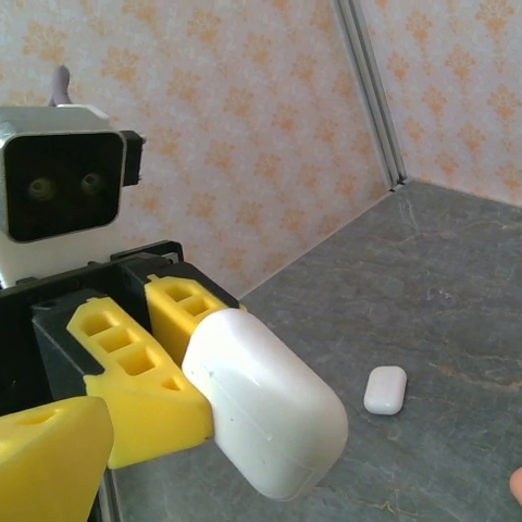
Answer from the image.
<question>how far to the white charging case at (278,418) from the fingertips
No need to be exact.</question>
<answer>Around 3 centimetres</answer>
